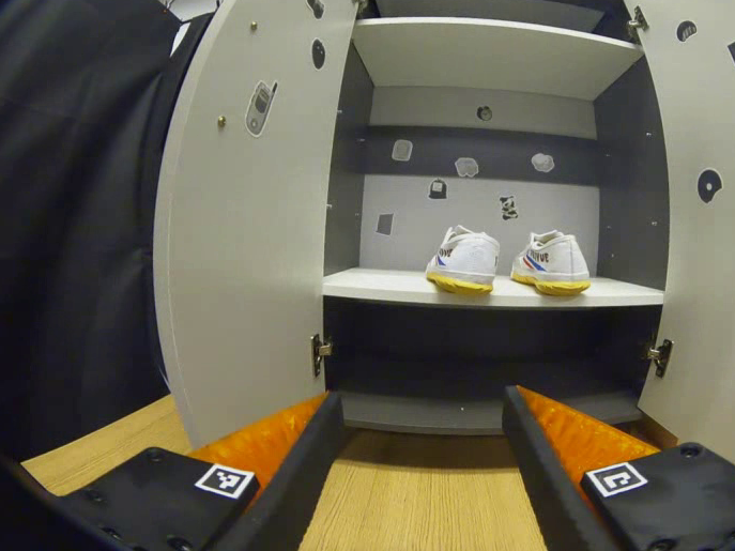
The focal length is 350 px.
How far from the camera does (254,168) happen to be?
251 mm

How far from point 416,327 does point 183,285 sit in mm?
532

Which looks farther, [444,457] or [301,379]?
[444,457]

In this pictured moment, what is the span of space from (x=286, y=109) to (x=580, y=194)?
598 mm

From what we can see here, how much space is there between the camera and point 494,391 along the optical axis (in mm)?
505

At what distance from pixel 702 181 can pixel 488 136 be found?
0.449 metres

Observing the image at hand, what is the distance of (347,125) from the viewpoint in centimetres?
51.6

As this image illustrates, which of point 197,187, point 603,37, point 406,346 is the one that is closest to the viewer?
point 197,187

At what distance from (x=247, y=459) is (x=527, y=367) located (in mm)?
605

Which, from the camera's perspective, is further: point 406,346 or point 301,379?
point 406,346

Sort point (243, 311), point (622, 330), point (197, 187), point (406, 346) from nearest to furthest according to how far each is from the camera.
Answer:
1. point (197, 187)
2. point (243, 311)
3. point (622, 330)
4. point (406, 346)

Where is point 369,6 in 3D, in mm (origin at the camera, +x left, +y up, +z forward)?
(25, 586, 470)

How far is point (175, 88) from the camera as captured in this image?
2.732 feet

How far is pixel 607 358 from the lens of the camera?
1.662 ft

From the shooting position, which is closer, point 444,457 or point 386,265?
point 444,457

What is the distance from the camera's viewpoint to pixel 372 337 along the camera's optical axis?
2.259 feet

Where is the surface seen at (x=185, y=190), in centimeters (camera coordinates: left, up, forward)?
(11.2, 5.3, 18.1)

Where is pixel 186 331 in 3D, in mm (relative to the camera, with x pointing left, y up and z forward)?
(116, -42, 194)

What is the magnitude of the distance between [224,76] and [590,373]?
69.5 cm

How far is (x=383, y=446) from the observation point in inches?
19.67

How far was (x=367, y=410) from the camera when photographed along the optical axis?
47.0 centimetres

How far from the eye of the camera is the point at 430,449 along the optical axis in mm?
484

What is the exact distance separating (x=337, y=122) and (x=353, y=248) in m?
0.280
